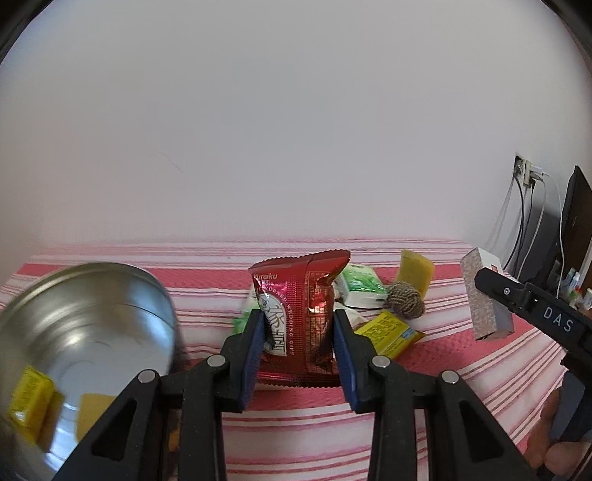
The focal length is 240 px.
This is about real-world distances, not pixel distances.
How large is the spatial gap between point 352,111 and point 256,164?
19.0cm

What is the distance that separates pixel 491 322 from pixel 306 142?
0.361 meters

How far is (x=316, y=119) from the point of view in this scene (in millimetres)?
361

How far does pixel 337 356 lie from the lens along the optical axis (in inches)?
3.65

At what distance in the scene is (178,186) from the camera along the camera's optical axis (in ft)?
1.252

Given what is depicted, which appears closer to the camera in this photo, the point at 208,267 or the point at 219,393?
the point at 219,393

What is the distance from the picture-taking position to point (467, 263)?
0.457 feet

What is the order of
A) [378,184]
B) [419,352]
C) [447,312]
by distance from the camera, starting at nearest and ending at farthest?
1. [419,352]
2. [447,312]
3. [378,184]

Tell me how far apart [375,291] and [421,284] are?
6.1 cm

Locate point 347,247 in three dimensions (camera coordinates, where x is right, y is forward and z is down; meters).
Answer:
(0.099, 0.455, 0.013)

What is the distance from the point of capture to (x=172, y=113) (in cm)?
32.3

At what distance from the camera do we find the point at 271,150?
377 mm

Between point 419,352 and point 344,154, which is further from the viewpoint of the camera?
point 344,154

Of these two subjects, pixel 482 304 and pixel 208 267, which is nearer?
pixel 482 304

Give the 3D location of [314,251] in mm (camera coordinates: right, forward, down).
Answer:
(33, 433, 19)

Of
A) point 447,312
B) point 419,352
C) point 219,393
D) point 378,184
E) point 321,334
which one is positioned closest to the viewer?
point 219,393

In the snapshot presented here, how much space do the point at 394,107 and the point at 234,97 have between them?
0.920 feet

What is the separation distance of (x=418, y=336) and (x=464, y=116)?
0.475m

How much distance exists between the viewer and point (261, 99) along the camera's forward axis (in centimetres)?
33.6

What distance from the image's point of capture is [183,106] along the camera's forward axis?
0.321m

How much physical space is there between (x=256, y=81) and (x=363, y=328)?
1.262ft

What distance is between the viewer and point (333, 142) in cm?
38.2

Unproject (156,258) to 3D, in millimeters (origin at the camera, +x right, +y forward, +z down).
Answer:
(-250, 373, 29)
